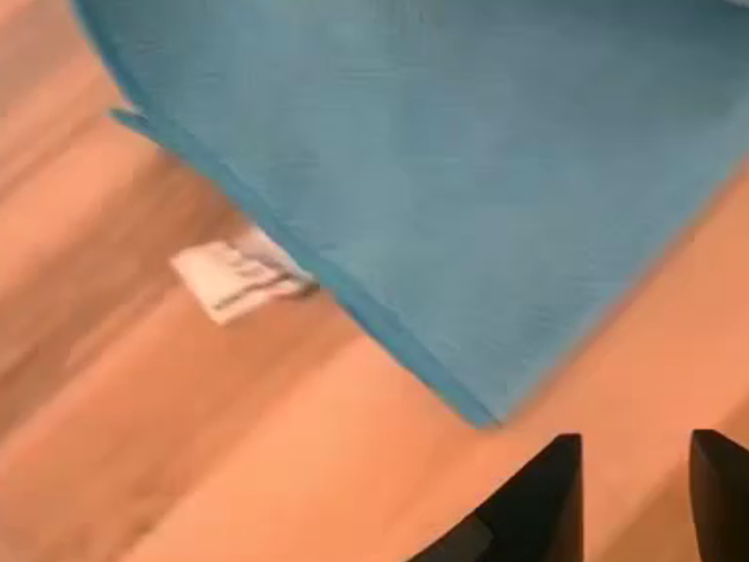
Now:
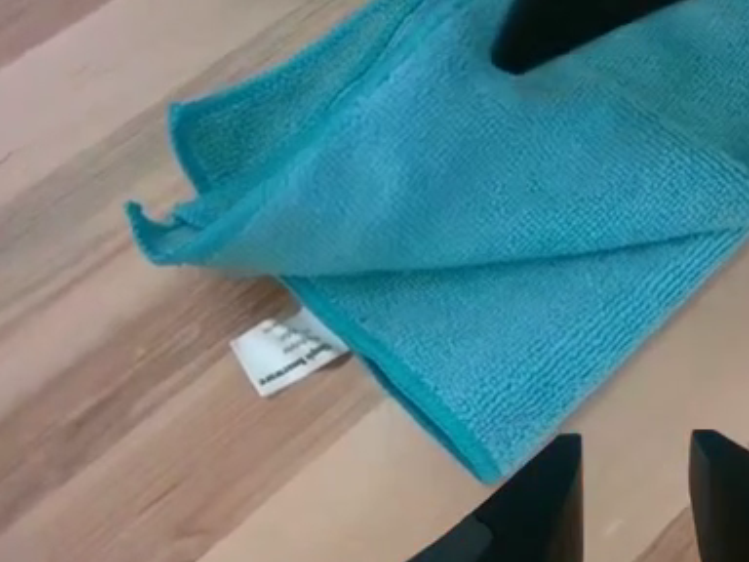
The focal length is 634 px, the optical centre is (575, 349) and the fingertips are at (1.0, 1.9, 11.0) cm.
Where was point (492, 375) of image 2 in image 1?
[479, 312]
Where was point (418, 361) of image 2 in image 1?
[393, 298]
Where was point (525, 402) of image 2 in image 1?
[519, 342]
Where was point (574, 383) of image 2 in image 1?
[575, 318]
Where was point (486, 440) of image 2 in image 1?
[476, 385]
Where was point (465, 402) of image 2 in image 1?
[449, 344]
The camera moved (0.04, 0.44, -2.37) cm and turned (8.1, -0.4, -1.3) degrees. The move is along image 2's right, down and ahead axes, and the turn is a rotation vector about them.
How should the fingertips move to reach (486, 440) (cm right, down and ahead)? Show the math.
In image 1: (476, 385)
Lens distortion: small
With the camera's turn undone = (476, 385) rotated by (-8.1, 0.4, 1.3) degrees = (477, 474)
Shift in y = 474 - 440 = 34 px
Pixels from centre = 474 - 349 = 125 px
Depth = (focal length * move down - pixels from centre * move ahead) / shift = (634 * 0.44 - 125 * (-2.37)) / 34 = (278.96 - (-296.25)) / 34 = 575.21 / 34 = 16.9 cm
Right of the camera = (x - centre x) * depth / focal length = (486 - 575) * 16.9 / 634 = -2.4 cm
Down from the camera = (y - centre y) * depth / focal length = (440 - 349) * 16.9 / 634 = 2.4 cm
Offset = (right, down, depth) - fingertips = (-2.4, 2.4, 16.9) - (1.0, 1.9, 11.0) = (-3.4, 0.5, 5.9) cm
Between the fingers? no
